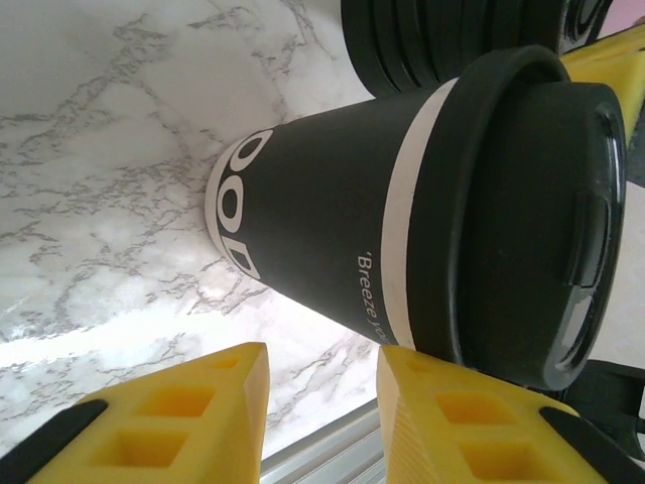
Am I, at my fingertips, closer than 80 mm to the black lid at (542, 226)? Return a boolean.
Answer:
true
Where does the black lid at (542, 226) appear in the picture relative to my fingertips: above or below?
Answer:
above
